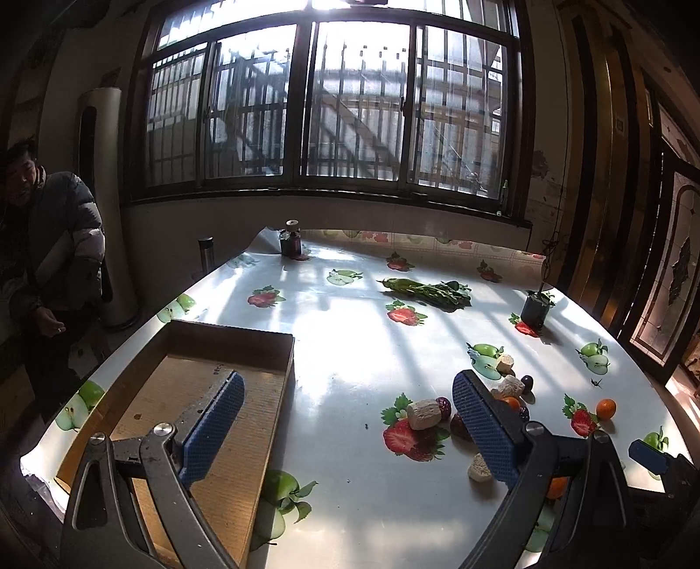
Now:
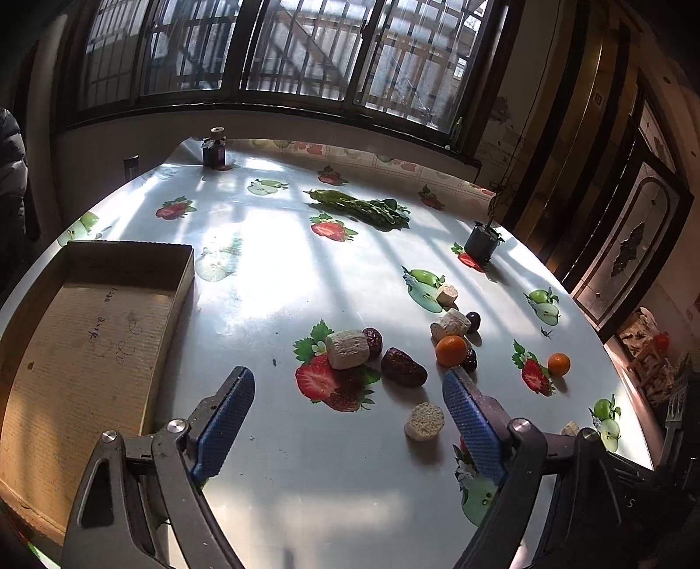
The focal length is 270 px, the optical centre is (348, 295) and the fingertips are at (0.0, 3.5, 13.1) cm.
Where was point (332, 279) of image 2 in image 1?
[409, 359]
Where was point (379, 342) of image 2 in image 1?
[448, 407]
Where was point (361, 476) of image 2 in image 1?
[432, 508]
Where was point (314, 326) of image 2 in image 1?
[397, 398]
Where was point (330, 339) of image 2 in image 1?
[411, 407]
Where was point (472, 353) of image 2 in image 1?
[525, 410]
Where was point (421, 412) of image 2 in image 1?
[481, 458]
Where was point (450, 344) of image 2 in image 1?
[505, 404]
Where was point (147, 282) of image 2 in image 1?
[252, 361]
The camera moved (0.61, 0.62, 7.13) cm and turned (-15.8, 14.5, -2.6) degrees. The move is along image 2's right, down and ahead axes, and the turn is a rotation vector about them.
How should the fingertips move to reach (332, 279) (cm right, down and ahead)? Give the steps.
Match in image 1: (409, 359)
Lens distortion: small
Corrected for the turn = (409, 359) rotated by (15.8, -14.5, 2.6) degrees = (337, 283)
Shift in x = 337 - 332 = 5 px, too small to triangulate
Depth by eye ≈ 31.7 cm
Right of the camera = (x - centre x) × depth / focal length = (332 - 348) × 31.7 / 270 = -1.9 cm
Down from the camera = (y - centre y) × depth / focal length = (279 - 295) × 31.7 / 270 = -1.9 cm
From the fingertips = (right, down, depth) - fingertips = (-1.9, -1.9, 31.7) - (0.0, 3.5, 13.1) = (-1.9, -5.4, 18.6) cm
Between the fingers? no
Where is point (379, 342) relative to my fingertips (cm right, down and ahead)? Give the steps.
Match in image 1: (448, 407)
Lens distortion: too large to triangulate
Depth by eye ≈ 24.0 cm
Right of the camera = (x - centre x) × depth / focal length = (379 - 348) × 24.0 / 270 = 2.8 cm
Down from the camera = (y - centre y) × depth / focal length = (342 - 295) × 24.0 / 270 = 4.2 cm
From the fingertips = (right, down, depth) - fingertips = (2.8, 4.2, 24.0) - (0.0, 3.5, 13.1) = (2.8, 0.7, 10.9) cm
Between the fingers? no
